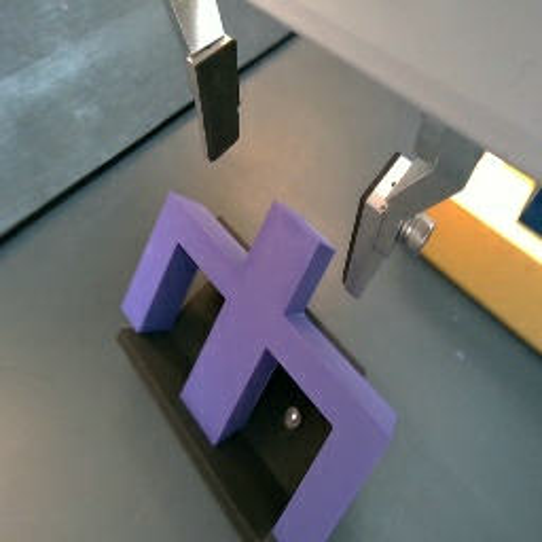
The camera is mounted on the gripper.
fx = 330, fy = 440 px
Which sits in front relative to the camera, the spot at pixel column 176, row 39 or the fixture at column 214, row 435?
The fixture at column 214, row 435 sits closer.

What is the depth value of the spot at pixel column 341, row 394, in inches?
About 5.8 in from the camera.

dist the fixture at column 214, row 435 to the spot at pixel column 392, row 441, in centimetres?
~11.3 cm

